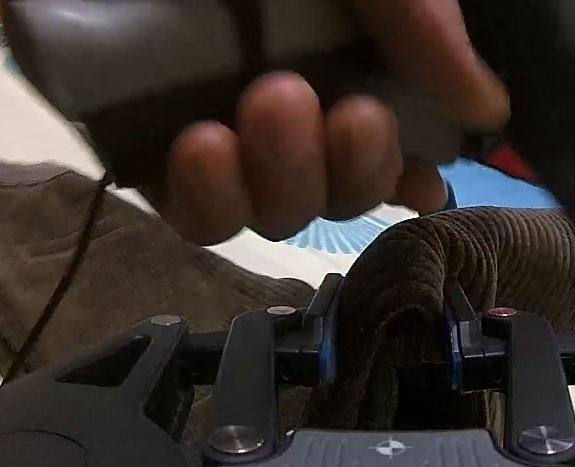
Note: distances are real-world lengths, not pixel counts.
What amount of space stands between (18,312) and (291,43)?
37.4 centimetres

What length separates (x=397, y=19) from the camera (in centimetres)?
10.9

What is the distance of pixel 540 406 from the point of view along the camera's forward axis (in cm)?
6.3

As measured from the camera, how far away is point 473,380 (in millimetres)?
90

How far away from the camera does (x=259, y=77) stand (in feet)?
0.39

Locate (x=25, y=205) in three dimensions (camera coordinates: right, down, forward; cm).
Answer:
(-26.1, -2.0, 47.7)

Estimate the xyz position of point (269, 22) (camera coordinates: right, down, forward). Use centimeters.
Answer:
(-0.5, -4.6, 11.1)

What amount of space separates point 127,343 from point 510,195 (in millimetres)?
945

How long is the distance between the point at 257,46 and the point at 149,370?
7.3 cm

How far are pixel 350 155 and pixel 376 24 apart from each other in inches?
1.24

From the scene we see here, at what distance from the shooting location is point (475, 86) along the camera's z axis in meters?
0.12

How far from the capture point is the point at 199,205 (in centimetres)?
12.4

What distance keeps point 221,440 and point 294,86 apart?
0.253ft

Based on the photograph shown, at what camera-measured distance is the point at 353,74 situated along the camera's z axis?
12.6 centimetres

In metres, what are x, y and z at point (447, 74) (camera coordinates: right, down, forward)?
(0.037, -0.038, 0.116)

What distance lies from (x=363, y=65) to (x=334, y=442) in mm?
94

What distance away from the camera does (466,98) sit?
0.12 metres

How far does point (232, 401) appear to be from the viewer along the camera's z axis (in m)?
0.07
